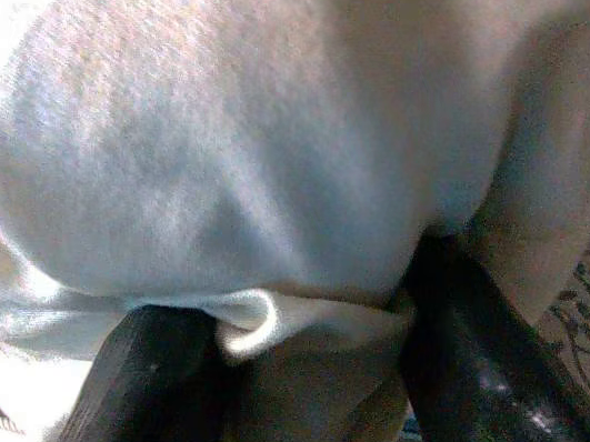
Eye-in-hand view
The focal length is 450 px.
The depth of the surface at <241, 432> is 77 millimeters.
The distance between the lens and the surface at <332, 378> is 72 millimeters.
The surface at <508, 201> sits 77 millimeters from the camera.
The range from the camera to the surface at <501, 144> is 66 millimeters.
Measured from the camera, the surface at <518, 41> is 58 millimeters away.
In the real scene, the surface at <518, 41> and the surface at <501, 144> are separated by 14 millimeters, point to point.
